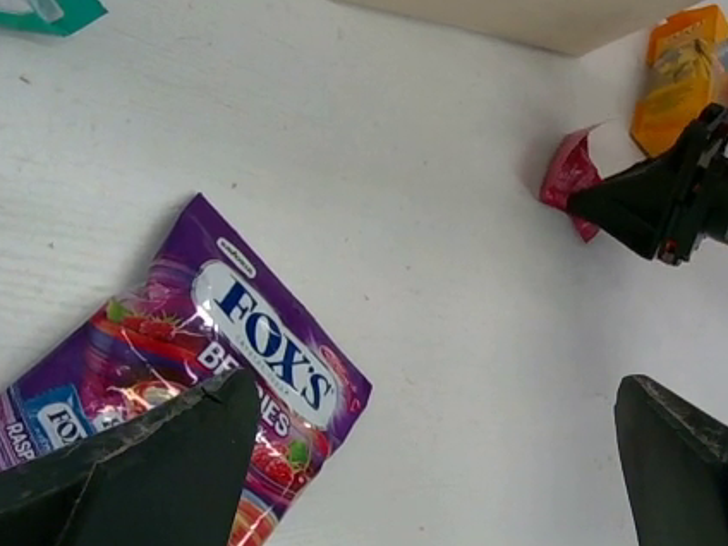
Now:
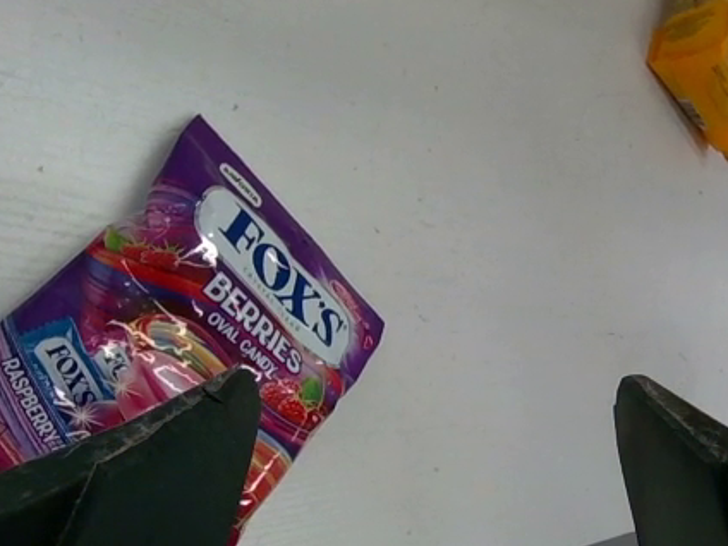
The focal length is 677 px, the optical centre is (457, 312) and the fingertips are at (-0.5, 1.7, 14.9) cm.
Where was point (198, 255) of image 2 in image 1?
[194, 324]
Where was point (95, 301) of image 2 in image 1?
[96, 368]
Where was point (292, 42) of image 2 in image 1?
[289, 124]
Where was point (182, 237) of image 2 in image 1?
[180, 308]
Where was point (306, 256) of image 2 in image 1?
[297, 323]
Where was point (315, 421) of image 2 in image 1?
[301, 482]
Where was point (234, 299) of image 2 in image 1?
[226, 366]
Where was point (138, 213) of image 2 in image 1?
[139, 286]
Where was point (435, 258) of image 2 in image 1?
[422, 323]
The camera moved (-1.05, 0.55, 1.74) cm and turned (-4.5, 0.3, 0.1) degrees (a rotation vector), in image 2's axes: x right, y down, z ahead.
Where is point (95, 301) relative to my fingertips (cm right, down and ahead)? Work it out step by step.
Same point in image 1: (96, 368)
Lens distortion: small, but there's too little parallax to triangulate reliably
Estimated depth ≈ 23.6 cm
Right of the camera ≈ -12.8 cm
Down from the camera ≈ -0.4 cm
Offset = (right, down, depth) - fingertips = (-12.8, -0.4, 23.6) - (-0.5, 1.7, 14.9) = (-12.3, -2.1, 8.7) cm
Would the fingertips close on that exact spot? no
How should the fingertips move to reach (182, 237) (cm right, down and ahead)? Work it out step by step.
Same point in image 1: (180, 308)
Lens distortion: small
Corrected for the turn = (180, 308) rotated by (4.5, -0.3, -0.1) degrees = (175, 255)
Shift in y = 255 - 237 = 18 px
Pixels from centre = 255 - 312 = -57 px
Depth = (focal length · move down - pixels from centre · move ahead) / shift = (677 · 0.55 - (-57) · 1.74) / 18 = (372.35 - (-99.18)) / 18 = 471.53 / 18 = 26.2 cm
Right of the camera = (x - centre x) · depth / focal length = (182 - 457) · 26.2 / 677 = -10.6 cm
Down from the camera = (y - centre y) · depth / focal length = (237 - 312) · 26.2 / 677 = -2.9 cm
Offset = (right, down, depth) - fingertips = (-10.6, -2.9, 26.2) - (-0.5, 1.7, 14.9) = (-10.1, -4.6, 11.3) cm
Would the fingertips close on that exact spot? no
